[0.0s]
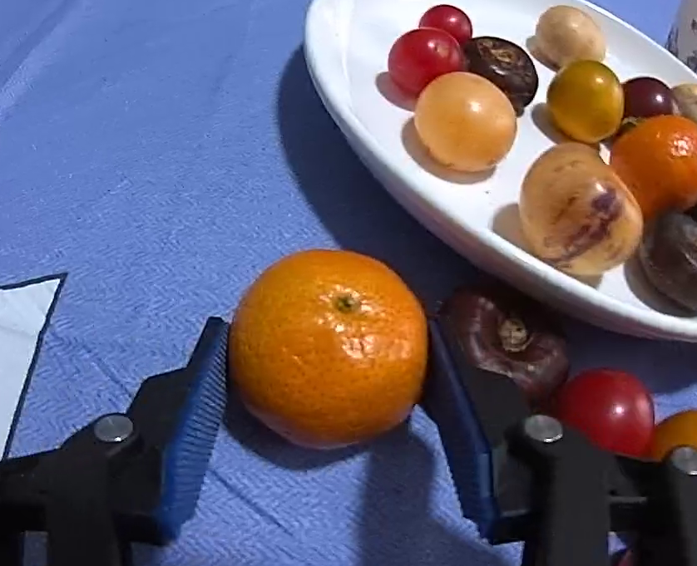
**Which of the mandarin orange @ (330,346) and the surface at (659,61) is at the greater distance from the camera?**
the surface at (659,61)

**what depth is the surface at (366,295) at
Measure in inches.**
4.3 inches

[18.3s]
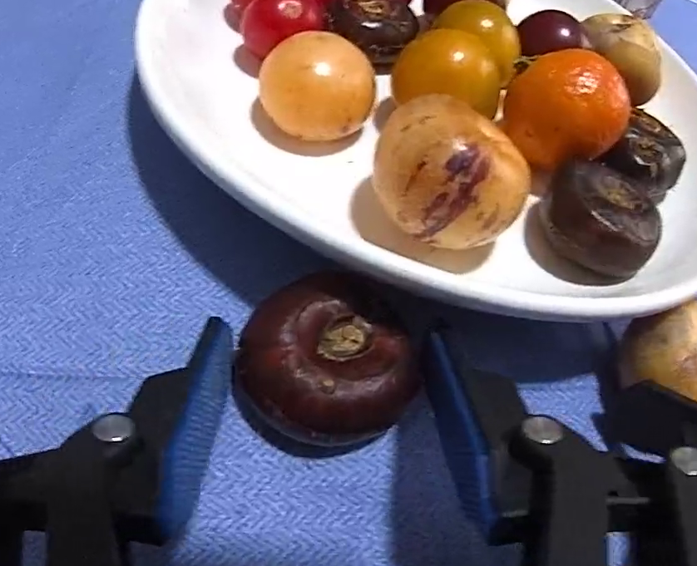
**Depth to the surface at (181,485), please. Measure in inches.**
3.1 inches

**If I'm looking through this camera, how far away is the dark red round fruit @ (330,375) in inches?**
4.3 inches

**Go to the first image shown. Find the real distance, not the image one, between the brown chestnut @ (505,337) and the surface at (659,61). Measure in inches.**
9.9 inches

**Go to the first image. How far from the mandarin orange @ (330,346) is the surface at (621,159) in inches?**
5.7 inches

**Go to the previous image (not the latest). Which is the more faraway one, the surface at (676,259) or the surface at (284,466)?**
the surface at (676,259)

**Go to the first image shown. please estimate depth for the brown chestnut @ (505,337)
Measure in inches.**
5.3 inches

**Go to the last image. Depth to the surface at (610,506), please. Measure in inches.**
2.6 inches

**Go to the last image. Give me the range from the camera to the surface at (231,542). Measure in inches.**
4.2 inches

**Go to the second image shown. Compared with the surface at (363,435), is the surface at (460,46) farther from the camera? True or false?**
true

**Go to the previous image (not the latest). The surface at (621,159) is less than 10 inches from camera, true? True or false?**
true

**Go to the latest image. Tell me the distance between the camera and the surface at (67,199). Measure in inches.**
5.8 inches

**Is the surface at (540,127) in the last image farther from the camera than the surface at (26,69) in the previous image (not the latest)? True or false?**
false

